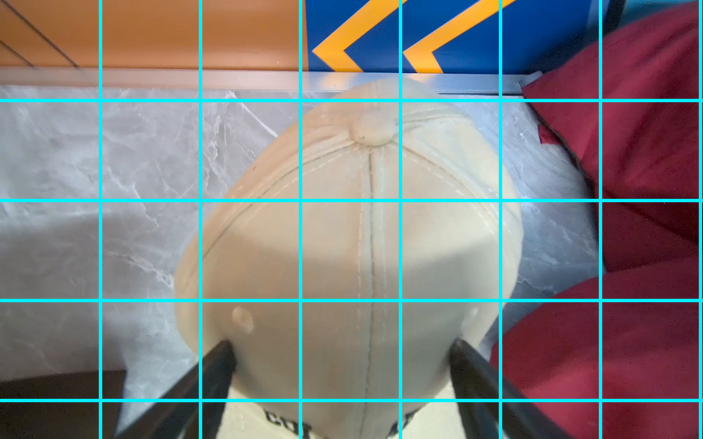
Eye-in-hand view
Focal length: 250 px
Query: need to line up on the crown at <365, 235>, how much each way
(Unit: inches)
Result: right 0.3, up 1.8
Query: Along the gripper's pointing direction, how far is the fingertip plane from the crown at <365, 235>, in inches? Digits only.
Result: 0.2
